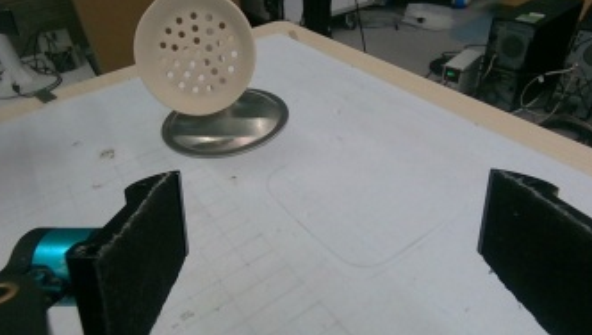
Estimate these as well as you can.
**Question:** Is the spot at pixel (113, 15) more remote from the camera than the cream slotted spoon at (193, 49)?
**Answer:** yes

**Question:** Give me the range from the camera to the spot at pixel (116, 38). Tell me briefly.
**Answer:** Estimated at 1785 millimeters.

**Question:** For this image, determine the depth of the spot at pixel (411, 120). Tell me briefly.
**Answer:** About 430 millimeters from the camera.

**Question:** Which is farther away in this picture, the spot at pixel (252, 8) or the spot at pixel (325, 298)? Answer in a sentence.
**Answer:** The spot at pixel (252, 8), it's more distant.

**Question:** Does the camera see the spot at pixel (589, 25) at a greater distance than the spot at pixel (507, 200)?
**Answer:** yes

